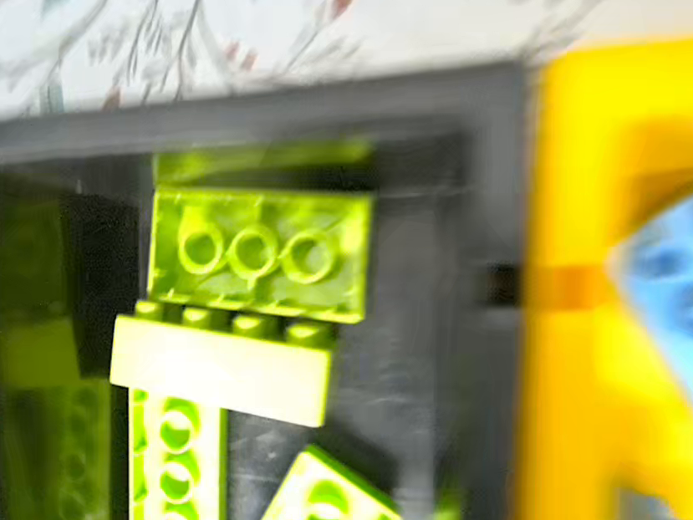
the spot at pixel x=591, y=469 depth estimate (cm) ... 10
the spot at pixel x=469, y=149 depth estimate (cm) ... 11
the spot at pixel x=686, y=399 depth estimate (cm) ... 17
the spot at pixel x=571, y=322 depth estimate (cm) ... 10
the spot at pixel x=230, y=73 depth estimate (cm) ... 19
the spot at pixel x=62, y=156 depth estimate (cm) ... 11
